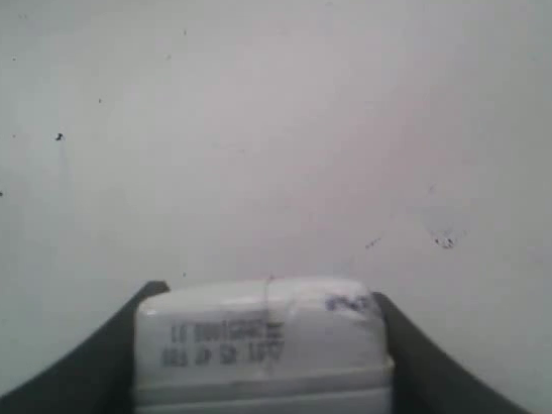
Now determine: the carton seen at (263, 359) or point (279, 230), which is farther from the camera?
point (279, 230)
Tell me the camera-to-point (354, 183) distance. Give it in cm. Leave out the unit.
19.0
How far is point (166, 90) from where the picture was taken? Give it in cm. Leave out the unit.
21.2
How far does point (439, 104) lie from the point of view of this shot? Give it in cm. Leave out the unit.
19.1
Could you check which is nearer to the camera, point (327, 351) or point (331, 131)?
point (327, 351)
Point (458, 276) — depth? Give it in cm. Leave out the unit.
17.7
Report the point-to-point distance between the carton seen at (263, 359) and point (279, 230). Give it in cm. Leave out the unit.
10.8
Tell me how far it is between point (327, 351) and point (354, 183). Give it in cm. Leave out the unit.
11.2
